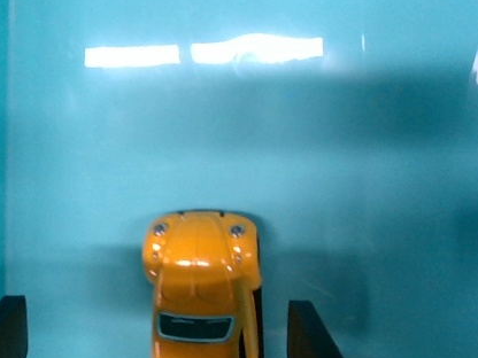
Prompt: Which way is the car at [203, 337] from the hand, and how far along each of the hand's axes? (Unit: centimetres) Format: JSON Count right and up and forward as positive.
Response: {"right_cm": 1.7, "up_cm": -0.9, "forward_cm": 0.8}

